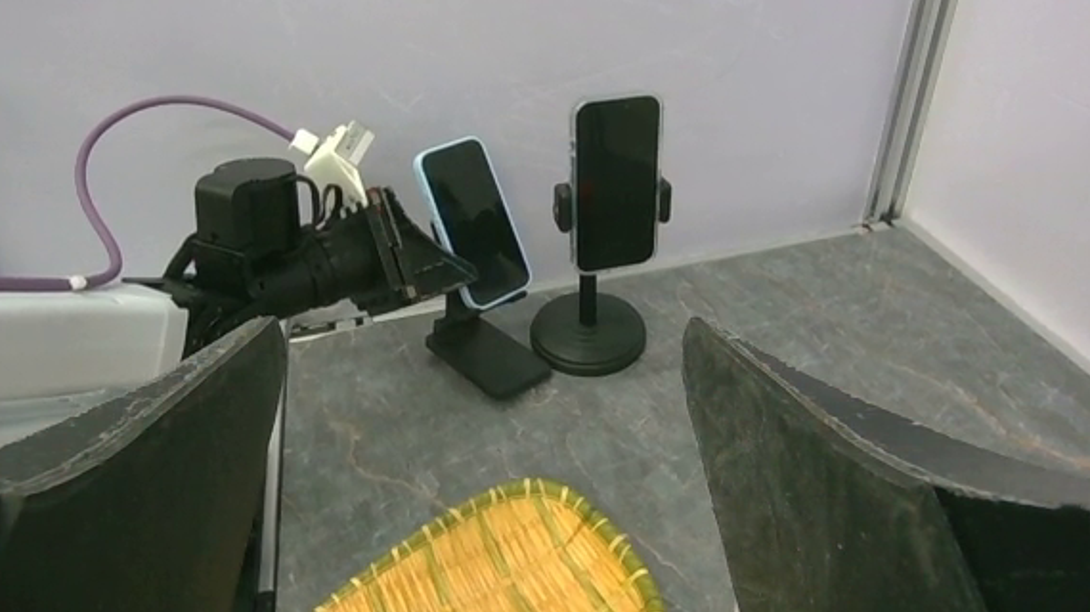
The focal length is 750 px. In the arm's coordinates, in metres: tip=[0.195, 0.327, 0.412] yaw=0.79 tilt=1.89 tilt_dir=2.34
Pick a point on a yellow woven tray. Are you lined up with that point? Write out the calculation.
Yellow woven tray: at (519, 591)
Spot straight below the gripper: below the image
Gap right in the image ≈ 0.004 m
Gap up in the image ≈ 0.194 m
Image right, in the arm's axes = (cos(yaw), sin(yaw)) = (cos(0.79), sin(0.79)) = (0.704, 0.710)
Image up, in the arm's axes = (-sin(yaw), cos(yaw)) = (-0.710, 0.704)
Move = gap right × image right + gap up × image up = 0.004 × (0.704, 0.710) + 0.194 × (-0.710, 0.704) = (-0.135, 0.139) m
Target = tip + move = (0.195, 0.327) + (-0.135, 0.139) = (0.060, 0.466) m
Length of the move = √((-0.135)² + 0.139²) = 0.194 m
Lined up (within 0.02 m)? 0.194 ≥ 0.02, so no
